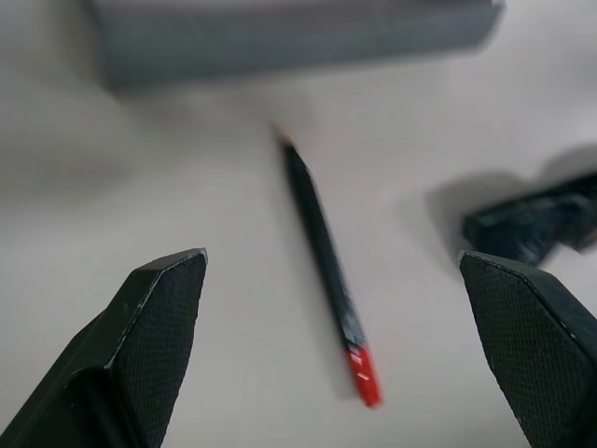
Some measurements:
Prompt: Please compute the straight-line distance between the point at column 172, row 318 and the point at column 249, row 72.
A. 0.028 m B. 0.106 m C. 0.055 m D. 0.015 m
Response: B

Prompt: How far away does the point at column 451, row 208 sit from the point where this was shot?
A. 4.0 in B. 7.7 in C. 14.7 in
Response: B

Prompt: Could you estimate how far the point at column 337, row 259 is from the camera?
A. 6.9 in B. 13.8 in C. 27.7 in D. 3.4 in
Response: A

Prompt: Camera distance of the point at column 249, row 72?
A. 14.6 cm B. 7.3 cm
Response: A

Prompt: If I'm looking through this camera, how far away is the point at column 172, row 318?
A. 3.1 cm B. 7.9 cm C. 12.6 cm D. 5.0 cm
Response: B

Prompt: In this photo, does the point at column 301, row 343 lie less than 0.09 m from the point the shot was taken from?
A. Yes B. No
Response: B

